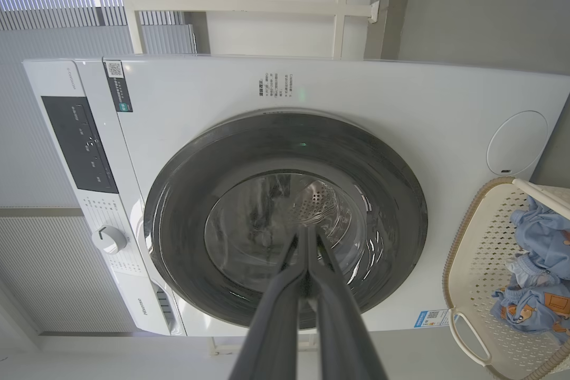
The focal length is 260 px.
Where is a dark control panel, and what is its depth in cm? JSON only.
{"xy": [81, 142], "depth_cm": 36.4}
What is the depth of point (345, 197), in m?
0.431
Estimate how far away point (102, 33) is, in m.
0.964
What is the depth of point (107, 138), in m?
0.361
